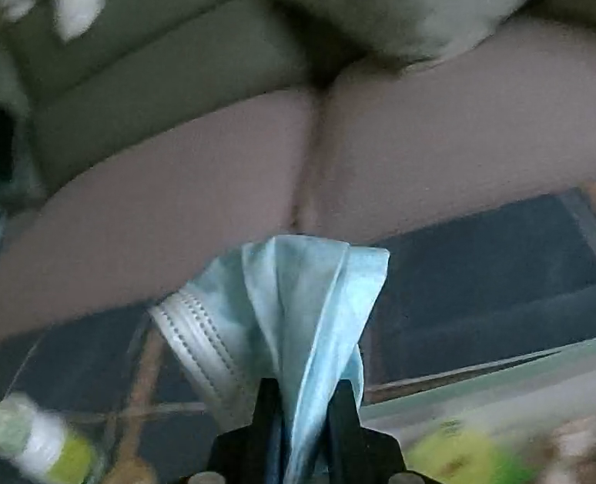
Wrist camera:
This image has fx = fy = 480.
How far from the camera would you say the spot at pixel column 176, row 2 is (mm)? Around 919 millimeters.
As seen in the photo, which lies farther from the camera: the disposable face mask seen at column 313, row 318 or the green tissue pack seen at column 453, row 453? The green tissue pack.
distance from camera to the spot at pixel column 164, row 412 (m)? Around 0.363 meters.
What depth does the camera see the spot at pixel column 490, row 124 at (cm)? Around 48.7 centimeters.
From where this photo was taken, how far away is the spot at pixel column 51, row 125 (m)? Around 1.062 meters.
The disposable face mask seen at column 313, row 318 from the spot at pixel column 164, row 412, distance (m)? Around 0.293 meters.
